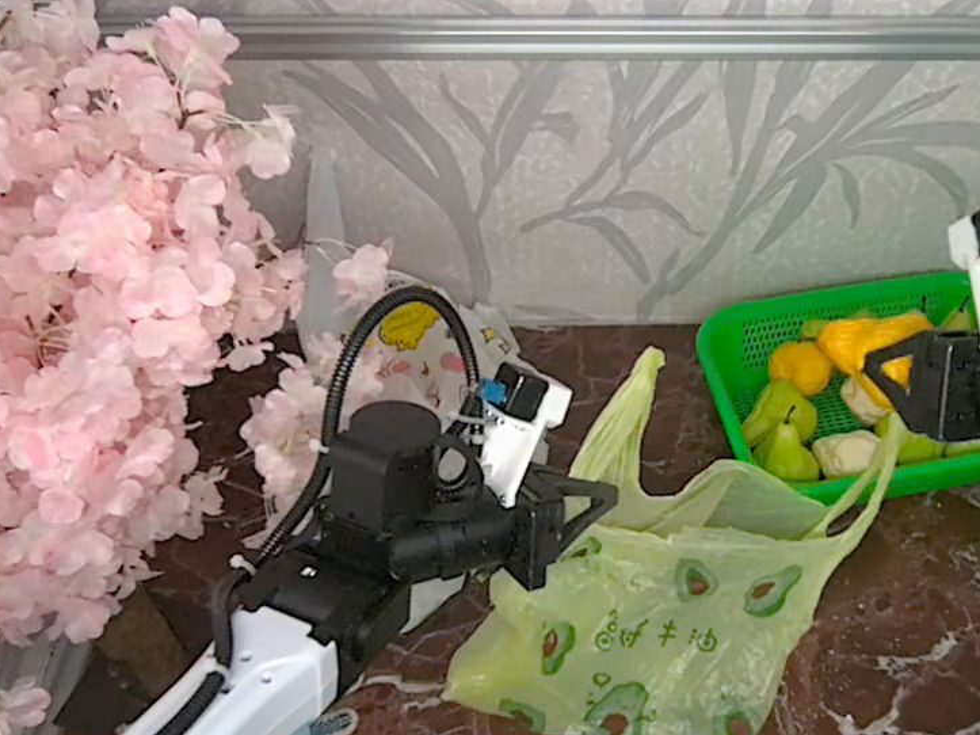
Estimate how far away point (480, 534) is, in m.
0.674
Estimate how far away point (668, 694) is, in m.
0.814
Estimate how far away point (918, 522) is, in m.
1.057
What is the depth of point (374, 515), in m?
0.601
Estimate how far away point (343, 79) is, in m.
1.017
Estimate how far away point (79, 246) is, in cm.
55.6
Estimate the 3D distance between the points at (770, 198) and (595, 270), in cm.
22.5
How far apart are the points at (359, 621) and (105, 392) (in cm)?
19.0
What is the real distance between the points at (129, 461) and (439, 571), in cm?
20.5
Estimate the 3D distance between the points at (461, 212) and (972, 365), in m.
0.690
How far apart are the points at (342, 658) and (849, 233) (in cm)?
82.8
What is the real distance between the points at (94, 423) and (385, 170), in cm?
59.6
